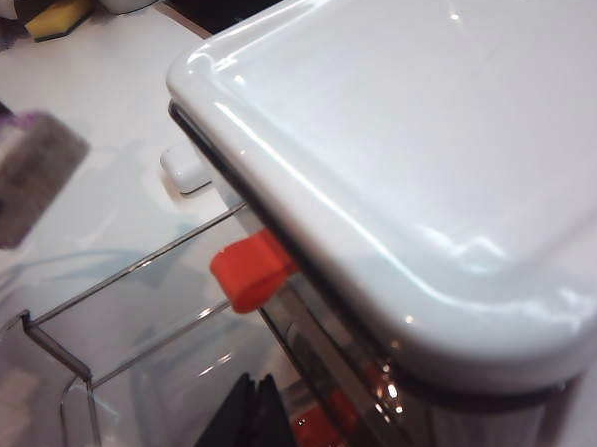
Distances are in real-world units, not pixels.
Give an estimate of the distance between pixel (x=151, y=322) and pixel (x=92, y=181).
19.5 cm
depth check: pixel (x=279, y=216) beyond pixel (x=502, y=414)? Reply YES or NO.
YES
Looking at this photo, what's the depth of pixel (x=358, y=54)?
12.1 cm
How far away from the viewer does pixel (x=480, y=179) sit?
7.8 cm
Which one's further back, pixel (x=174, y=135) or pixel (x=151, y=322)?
Pixel (x=174, y=135)
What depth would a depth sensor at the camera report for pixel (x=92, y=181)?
42.0 cm
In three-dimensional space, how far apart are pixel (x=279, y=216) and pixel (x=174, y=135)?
38.0 cm
